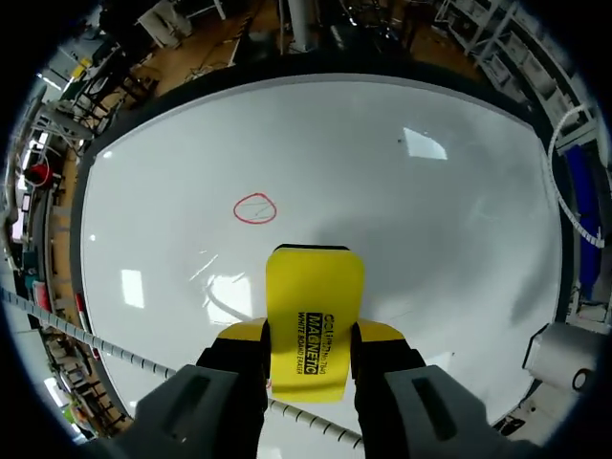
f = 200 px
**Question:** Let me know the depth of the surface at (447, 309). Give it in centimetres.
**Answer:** Around 15.0 cm.

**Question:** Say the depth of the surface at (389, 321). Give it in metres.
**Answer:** It's 0.153 m away.

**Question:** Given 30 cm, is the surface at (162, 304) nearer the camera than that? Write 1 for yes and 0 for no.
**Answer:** 1

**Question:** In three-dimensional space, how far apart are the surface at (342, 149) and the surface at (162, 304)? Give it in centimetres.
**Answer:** Roughly 24.1 cm.

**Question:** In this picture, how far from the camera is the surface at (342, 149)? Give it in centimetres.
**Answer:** Approximately 16.6 cm.

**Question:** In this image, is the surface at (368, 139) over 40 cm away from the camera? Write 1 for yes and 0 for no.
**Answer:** 0

